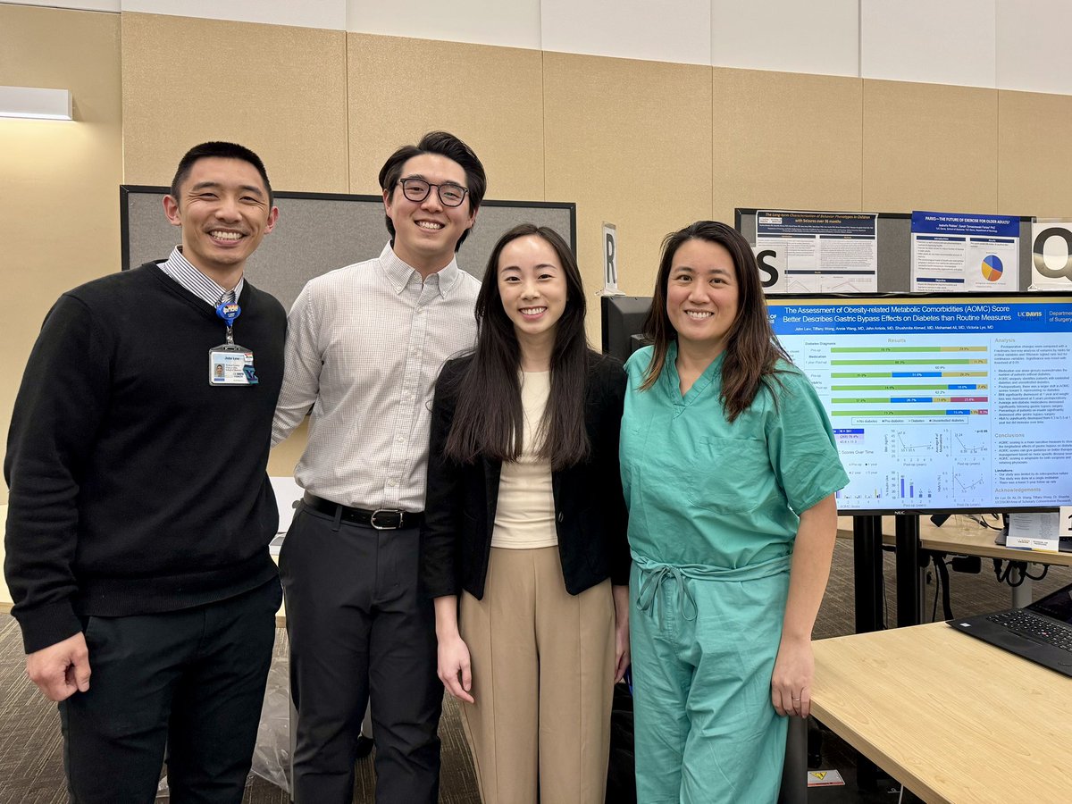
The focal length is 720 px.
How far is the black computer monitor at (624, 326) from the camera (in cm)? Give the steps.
Edge pixels: (622, 295), (622, 362)
Real span ≈ 17.2 cm
Span in the image = 362 - 295 = 67 px
Distance from the camera = focal length × real span / span in the image = 720 × 17.2 / 67 = 184.8 cm
